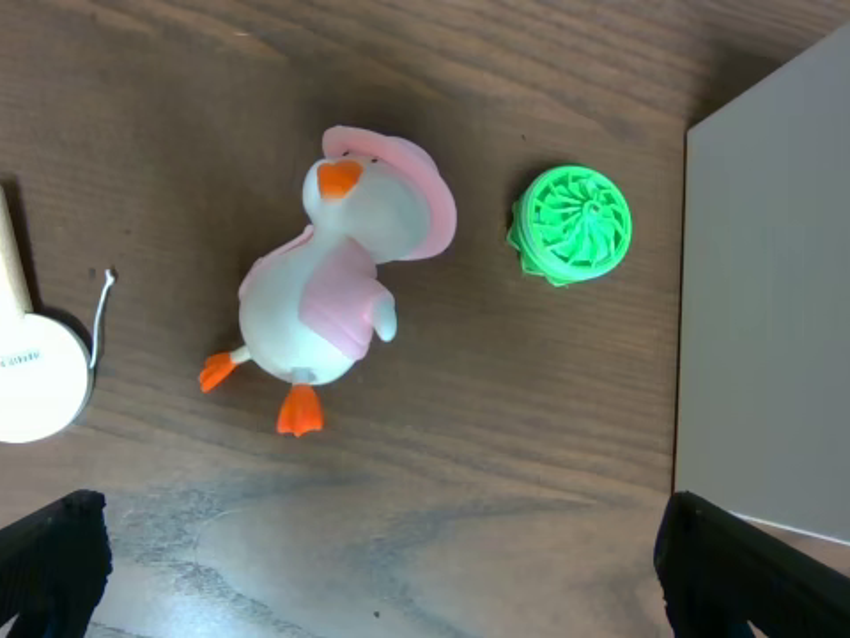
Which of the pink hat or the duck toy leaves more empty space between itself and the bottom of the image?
the pink hat
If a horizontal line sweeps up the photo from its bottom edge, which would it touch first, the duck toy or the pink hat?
the duck toy
